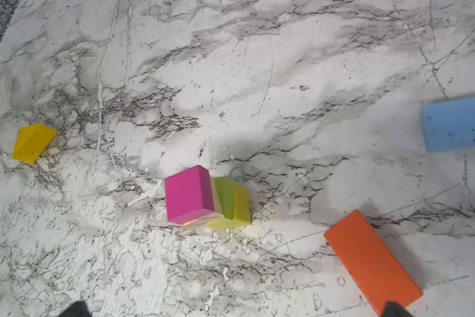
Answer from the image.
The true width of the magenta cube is 33 millimetres.
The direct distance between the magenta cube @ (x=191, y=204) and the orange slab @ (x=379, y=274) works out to 128 millimetres.
